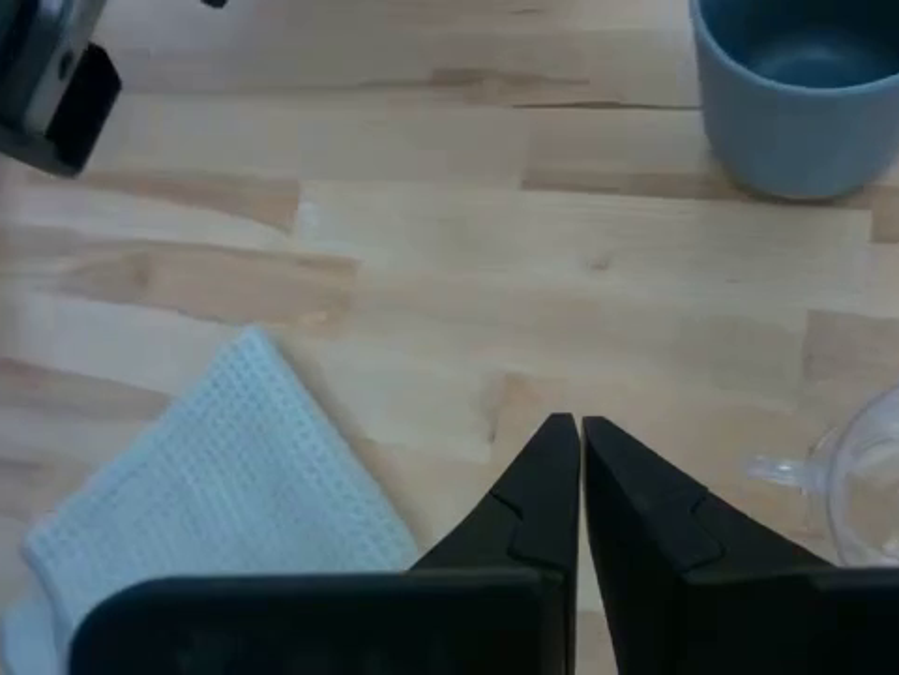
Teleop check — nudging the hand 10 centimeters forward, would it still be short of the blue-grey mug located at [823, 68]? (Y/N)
Y
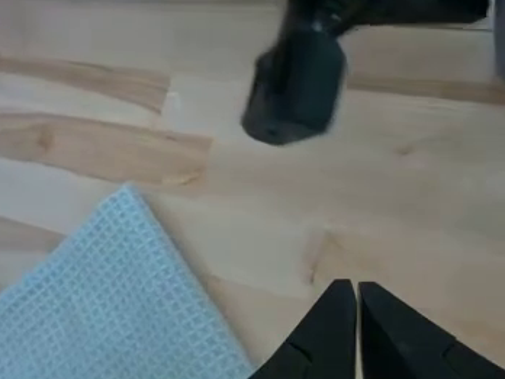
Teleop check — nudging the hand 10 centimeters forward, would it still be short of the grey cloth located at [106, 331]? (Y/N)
Y
